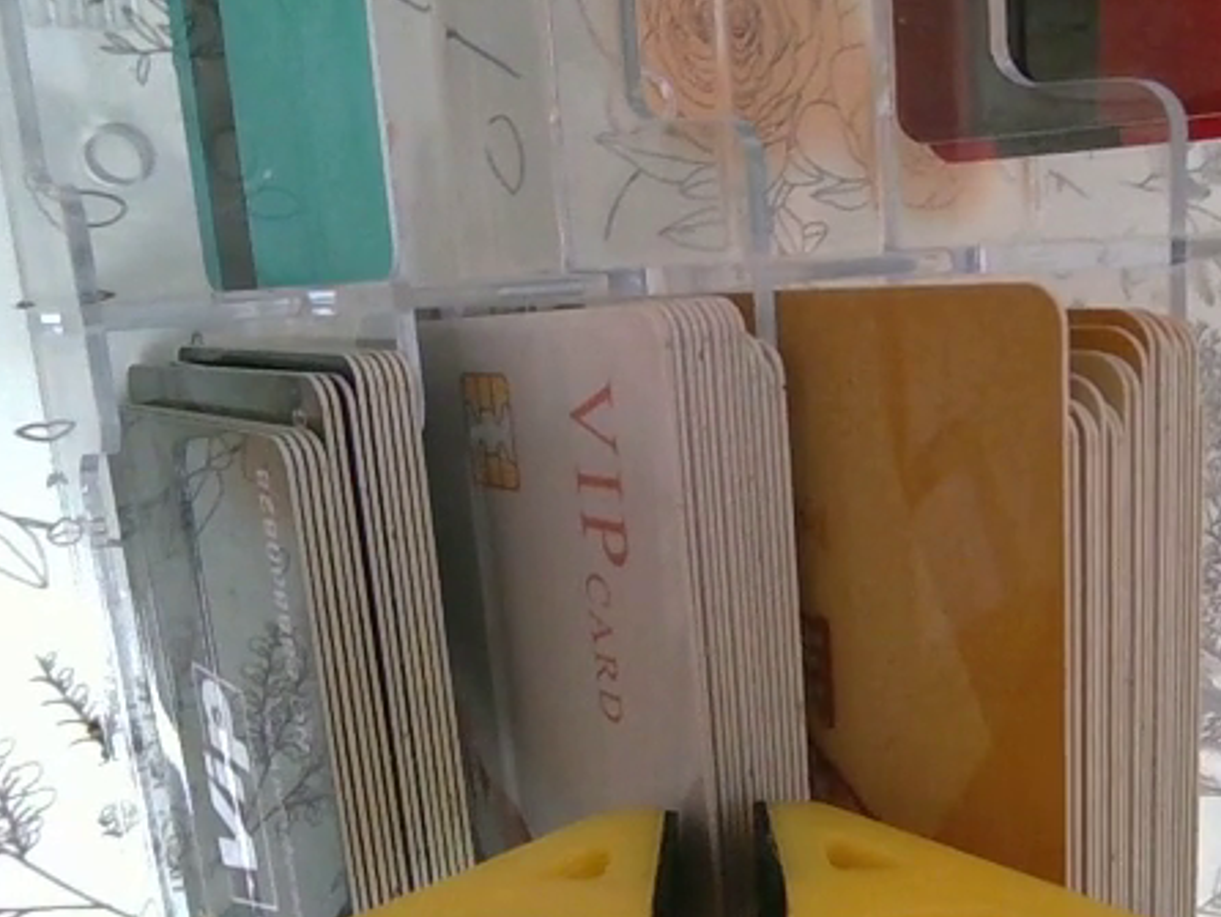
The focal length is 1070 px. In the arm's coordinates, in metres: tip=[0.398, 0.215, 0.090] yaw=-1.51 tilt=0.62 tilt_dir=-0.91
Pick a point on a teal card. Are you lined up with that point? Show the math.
Teal card: at (272, 39)
Going straight down, the gripper lands at: (717, 855)
Gap right in the picture: about -0.021 m
Gap up in the picture: about 0.083 m
Picture right, in the arm's axes = (cos(yaw), sin(yaw)) = (cos(-1.51), sin(-1.51)) = (0.061, -0.998)
Picture up, in the arm's axes = (-sin(yaw), cos(yaw)) = (0.998, 0.061)
Move = gap right * picture right + gap up * picture up = -0.021 * (0.061, -0.998) + 0.083 * (0.998, 0.061) = (0.082, 0.026) m
New position = tip + move = (0.398, 0.215) + (0.082, 0.026) = (0.480, 0.241) m
Length of the move = sqrt(0.082^2 + 0.026^2) = 0.086 m
Lined up (within 0.02 m)? 0.086 >= 0.02, so no
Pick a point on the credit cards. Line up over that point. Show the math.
Credit cards: at (600, 587)
Going straight down, the gripper lands at: (717, 855)
Gap right in the picture: about -0.008 m
Gap up in the picture: about 0.024 m
Picture right, in the arm's axes = (cos(yaw), sin(yaw)) = (cos(-1.51), sin(-1.51)) = (0.061, -0.998)
Picture up, in the arm's axes = (-sin(yaw), cos(yaw)) = (0.998, 0.061)
Move = gap right * picture right + gap up * picture up = -0.008 * (0.061, -0.998) + 0.024 * (0.998, 0.061) = (0.023, 0.009) m
New position = tip + move = (0.398, 0.215) + (0.023, 0.009) = (0.421, 0.224) m
Length of the move = sqrt(0.023^2 + 0.009^2) = 0.025 m
Lined up to begin with (within 0.02 m)? 0.025 >= 0.02, so no
